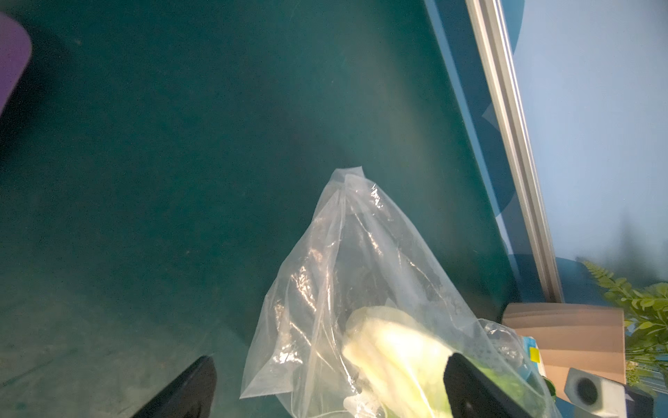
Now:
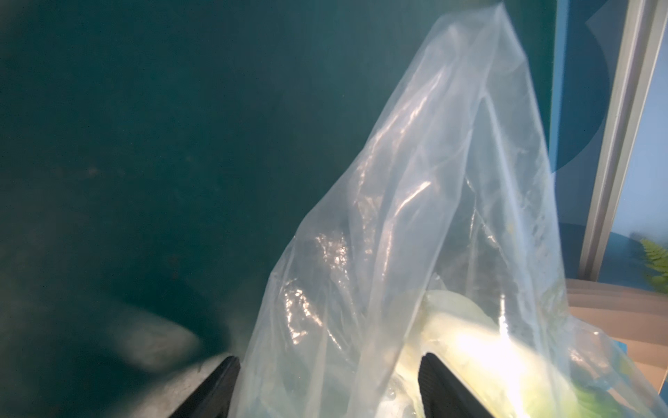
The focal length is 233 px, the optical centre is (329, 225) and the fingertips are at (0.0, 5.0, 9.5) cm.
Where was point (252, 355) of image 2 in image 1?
[255, 346]
